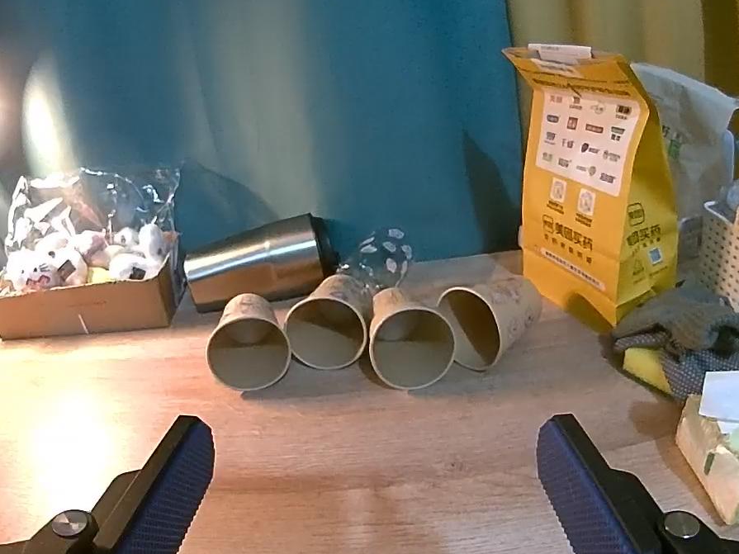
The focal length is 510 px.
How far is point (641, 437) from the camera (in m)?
0.34
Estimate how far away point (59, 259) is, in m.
0.51
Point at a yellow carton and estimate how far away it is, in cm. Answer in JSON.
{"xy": [599, 202], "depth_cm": 41.1}
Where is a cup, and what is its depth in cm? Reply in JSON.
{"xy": [247, 343], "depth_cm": 46.1}
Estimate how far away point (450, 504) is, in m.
0.31
